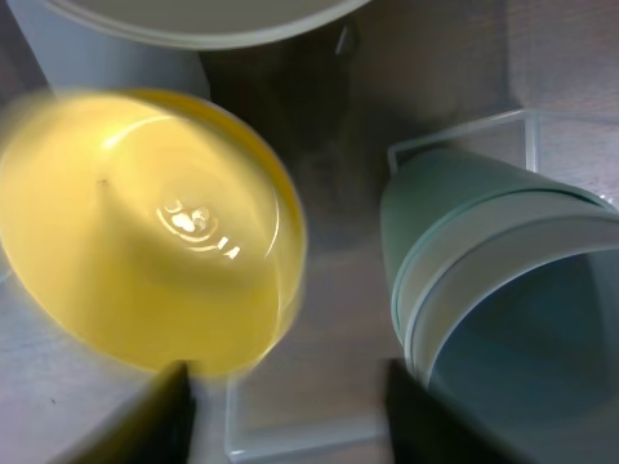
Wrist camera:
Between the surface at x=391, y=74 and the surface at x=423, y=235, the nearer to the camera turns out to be the surface at x=423, y=235.
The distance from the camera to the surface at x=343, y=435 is 296 mm.
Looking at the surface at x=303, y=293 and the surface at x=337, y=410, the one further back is the surface at x=337, y=410.
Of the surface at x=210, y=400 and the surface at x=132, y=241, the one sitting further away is the surface at x=210, y=400.
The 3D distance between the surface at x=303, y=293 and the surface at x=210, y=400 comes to 107 mm.
